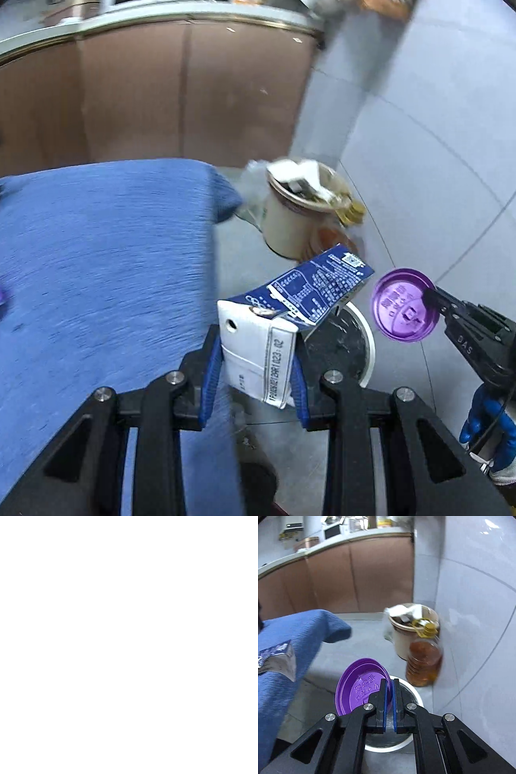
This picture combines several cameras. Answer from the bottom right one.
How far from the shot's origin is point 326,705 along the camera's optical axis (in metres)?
0.560

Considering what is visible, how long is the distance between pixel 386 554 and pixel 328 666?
0.862 metres

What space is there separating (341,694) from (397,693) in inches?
3.11

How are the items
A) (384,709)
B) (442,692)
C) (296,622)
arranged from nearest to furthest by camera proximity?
(384,709) < (296,622) < (442,692)

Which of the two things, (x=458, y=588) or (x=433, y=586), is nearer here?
(x=458, y=588)

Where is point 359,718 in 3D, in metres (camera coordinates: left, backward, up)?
(0.016, -0.062, -0.043)

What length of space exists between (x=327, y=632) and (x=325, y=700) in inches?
17.49

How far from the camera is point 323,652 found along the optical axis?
85.3 centimetres

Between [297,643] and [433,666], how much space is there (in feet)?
1.652

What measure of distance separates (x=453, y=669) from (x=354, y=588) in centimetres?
90.4

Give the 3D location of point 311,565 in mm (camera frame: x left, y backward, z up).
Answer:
(661, -746, 707)

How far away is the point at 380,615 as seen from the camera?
3.444 ft

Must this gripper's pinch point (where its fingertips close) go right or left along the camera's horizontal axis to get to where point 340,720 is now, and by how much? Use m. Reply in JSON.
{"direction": "left", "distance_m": 0.033}

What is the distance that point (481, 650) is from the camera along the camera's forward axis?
206 millimetres

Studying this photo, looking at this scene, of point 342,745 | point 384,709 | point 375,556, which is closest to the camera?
point 342,745

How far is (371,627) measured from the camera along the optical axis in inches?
40.87

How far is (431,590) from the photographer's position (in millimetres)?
654

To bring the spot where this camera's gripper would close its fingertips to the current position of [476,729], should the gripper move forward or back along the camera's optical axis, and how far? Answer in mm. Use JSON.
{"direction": "forward", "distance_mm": 26}

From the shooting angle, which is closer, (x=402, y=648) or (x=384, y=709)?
(x=384, y=709)

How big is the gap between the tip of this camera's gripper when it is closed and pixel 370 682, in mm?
24

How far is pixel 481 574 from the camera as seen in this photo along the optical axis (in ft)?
0.590

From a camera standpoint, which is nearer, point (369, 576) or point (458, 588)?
point (458, 588)

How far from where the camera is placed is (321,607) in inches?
41.88

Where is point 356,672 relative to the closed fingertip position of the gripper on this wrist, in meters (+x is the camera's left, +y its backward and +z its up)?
(0.042, -0.020, 0.009)

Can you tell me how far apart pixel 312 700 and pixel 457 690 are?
2.417ft

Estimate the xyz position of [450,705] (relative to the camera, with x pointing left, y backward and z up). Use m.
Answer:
(-0.207, -0.323, -0.195)

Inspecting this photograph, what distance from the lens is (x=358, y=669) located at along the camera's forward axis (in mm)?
147
